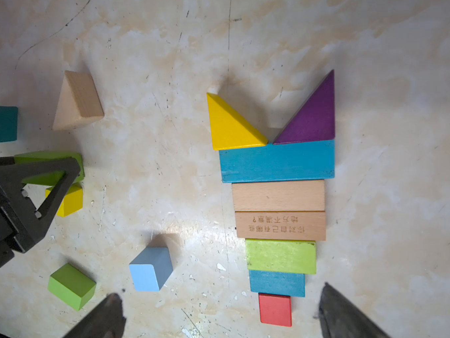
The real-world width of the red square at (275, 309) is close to 3cm.
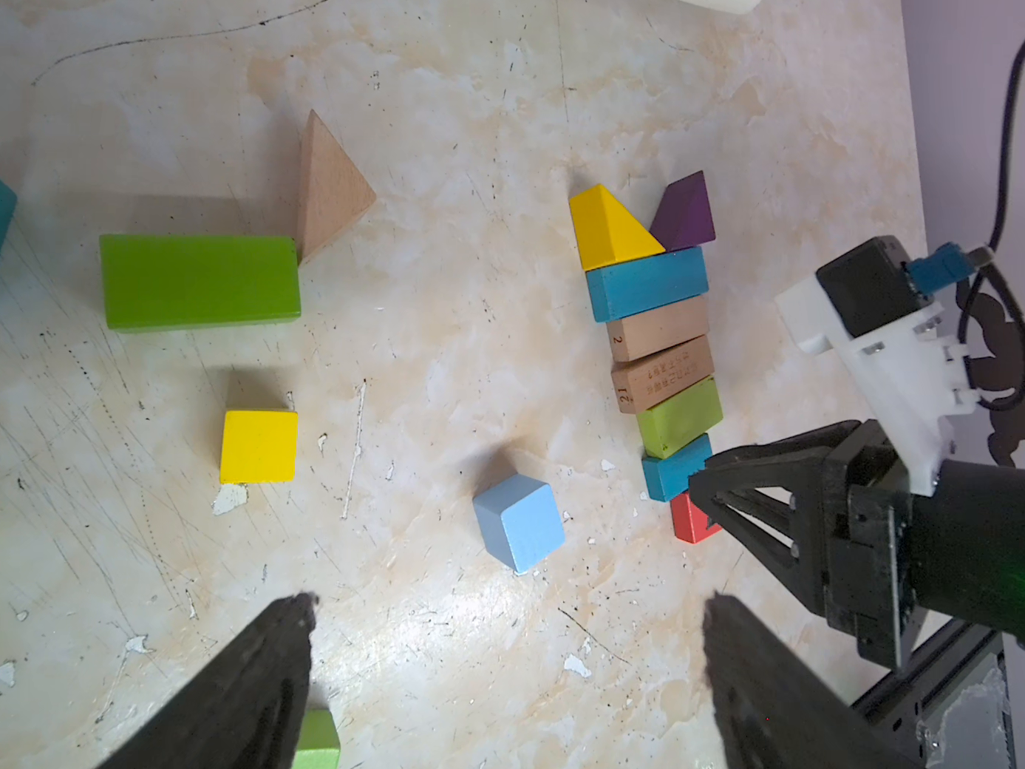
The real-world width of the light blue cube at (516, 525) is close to 4cm.
